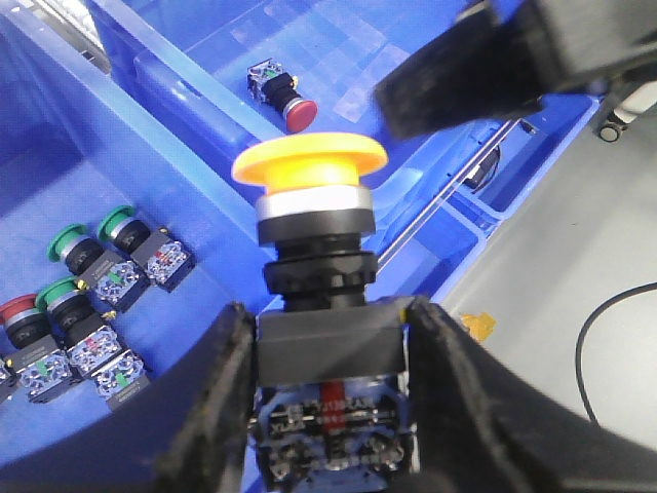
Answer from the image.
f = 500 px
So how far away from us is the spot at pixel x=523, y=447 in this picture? Roughly 67mm.
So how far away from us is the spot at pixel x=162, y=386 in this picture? Roughly 85mm.
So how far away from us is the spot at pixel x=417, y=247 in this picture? Roughly 1142mm.
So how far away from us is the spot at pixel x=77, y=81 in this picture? Roughly 330mm.
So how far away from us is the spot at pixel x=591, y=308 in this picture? Roughly 1309mm.
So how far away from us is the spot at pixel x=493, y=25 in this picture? Roughly 194mm.
